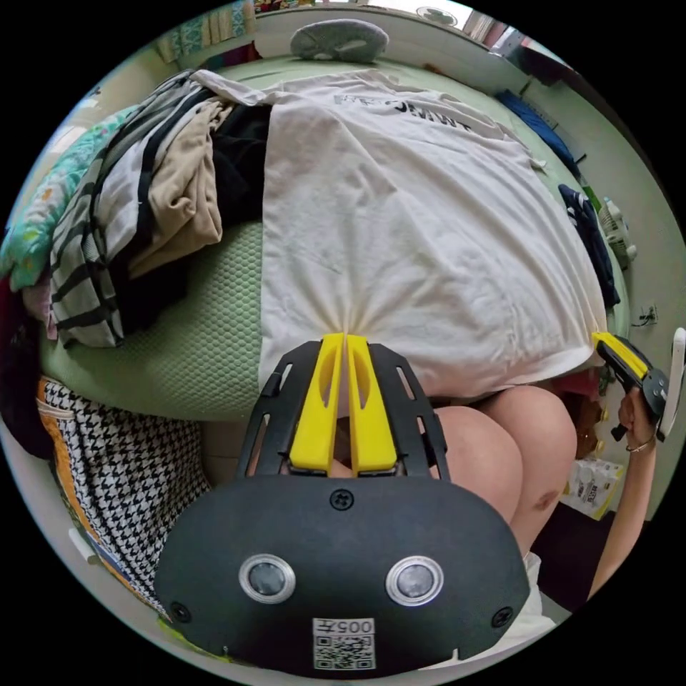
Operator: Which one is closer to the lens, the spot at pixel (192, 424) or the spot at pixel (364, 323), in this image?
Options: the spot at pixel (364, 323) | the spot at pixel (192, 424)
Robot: the spot at pixel (364, 323)
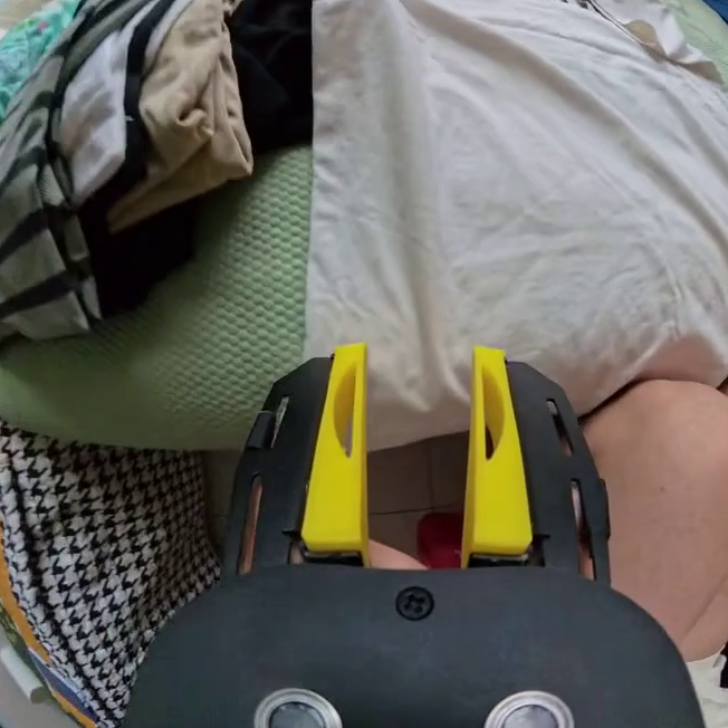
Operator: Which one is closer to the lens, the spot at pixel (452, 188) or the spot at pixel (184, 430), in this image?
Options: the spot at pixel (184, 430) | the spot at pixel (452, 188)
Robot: the spot at pixel (452, 188)
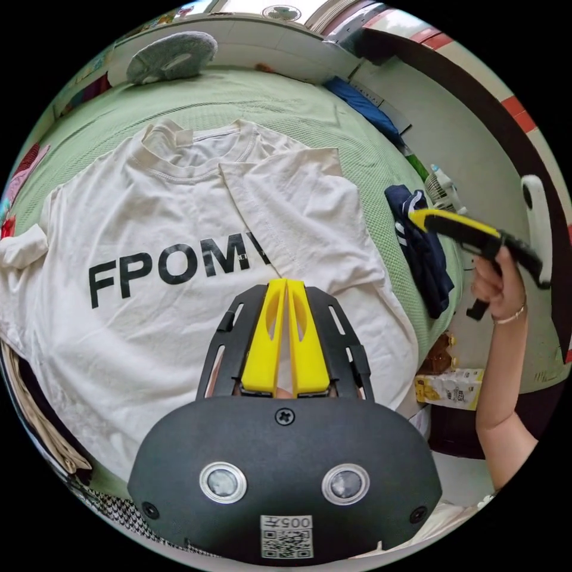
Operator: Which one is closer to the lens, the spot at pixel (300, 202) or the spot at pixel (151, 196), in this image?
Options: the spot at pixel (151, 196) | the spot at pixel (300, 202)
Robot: the spot at pixel (151, 196)
